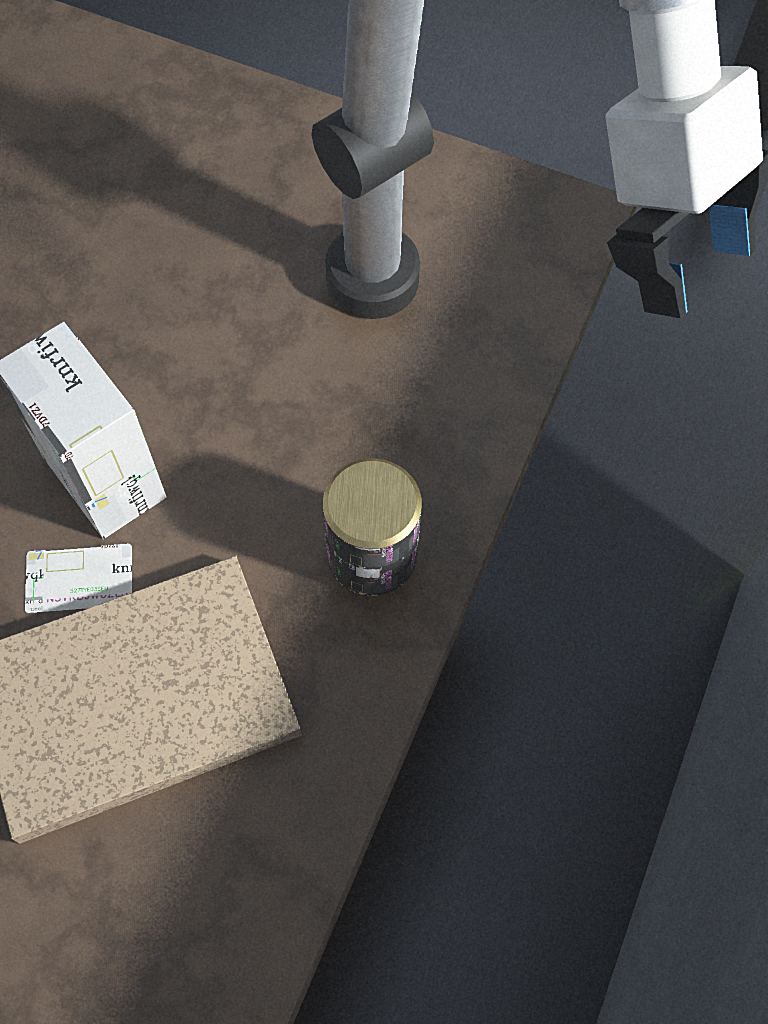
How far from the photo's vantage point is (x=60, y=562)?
100.8 cm

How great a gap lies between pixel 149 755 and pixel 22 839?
0.110 meters

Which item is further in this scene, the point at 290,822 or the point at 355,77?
the point at 290,822

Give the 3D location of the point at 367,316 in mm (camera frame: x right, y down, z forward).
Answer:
(-15, -175, 1099)

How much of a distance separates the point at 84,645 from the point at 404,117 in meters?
0.469

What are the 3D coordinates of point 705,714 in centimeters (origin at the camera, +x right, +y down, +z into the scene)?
(42.9, 27.0, 163.6)

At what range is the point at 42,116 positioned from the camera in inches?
47.11

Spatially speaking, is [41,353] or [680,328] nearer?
[41,353]

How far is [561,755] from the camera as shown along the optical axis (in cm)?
167.6

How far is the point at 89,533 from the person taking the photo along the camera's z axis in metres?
1.020

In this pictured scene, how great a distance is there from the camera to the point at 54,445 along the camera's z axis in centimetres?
88.0

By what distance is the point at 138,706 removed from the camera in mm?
936

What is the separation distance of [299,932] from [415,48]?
0.630m

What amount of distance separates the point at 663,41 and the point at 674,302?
0.135 meters

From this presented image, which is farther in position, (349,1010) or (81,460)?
(349,1010)

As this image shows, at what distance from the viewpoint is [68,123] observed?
3.915ft

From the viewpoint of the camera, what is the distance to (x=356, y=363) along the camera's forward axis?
108.8 cm

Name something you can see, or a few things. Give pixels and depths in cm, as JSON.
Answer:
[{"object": "card", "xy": [77, 577], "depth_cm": 100.3}, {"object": "can", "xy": [372, 526], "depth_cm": 90.5}]
